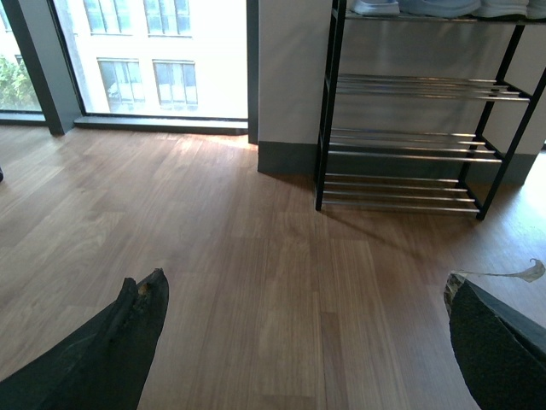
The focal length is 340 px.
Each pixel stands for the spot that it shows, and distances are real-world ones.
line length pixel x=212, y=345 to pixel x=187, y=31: 1.378 m
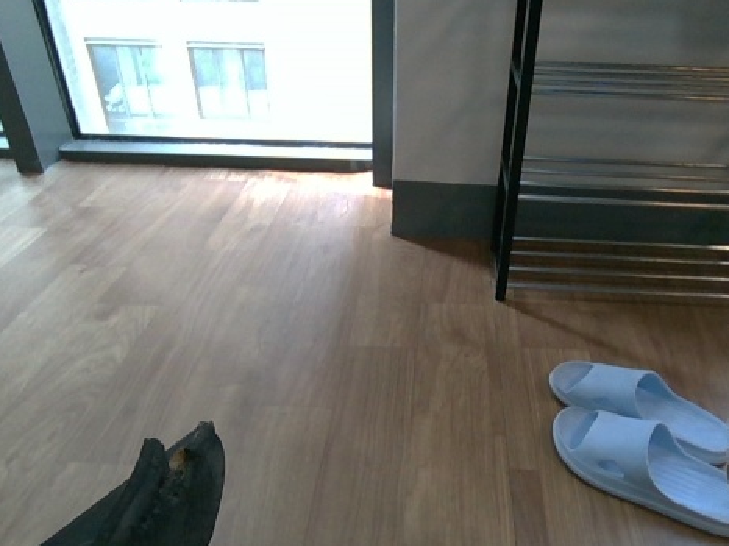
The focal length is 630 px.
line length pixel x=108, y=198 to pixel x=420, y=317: 0.841 m
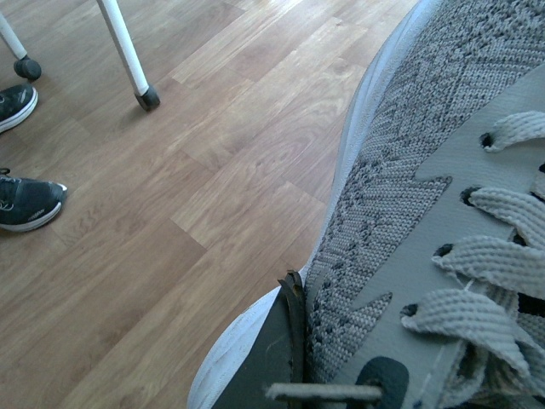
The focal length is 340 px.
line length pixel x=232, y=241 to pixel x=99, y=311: 0.266 m
